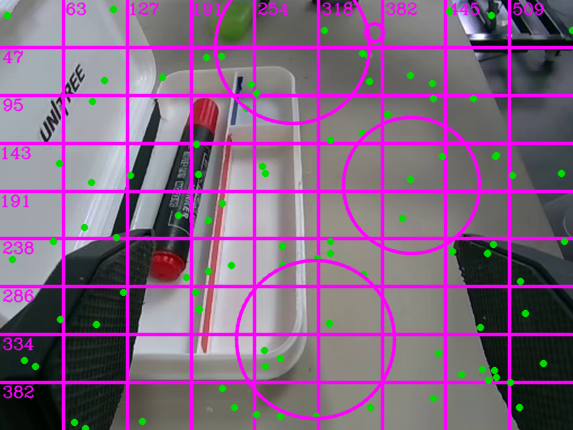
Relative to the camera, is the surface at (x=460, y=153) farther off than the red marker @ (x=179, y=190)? Yes.
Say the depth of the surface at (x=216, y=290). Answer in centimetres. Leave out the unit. 17
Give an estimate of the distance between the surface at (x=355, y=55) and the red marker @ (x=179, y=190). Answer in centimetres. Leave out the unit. 16
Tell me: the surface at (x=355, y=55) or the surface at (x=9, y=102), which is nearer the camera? surface at (x=9, y=102)
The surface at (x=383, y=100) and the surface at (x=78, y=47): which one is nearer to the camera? surface at (x=78, y=47)
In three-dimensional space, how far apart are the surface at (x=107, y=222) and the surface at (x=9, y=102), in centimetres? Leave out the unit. 6
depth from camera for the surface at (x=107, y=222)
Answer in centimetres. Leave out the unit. 18
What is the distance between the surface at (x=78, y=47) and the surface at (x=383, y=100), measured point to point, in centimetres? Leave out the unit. 15
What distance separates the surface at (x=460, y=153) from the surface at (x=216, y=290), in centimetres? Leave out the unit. 13
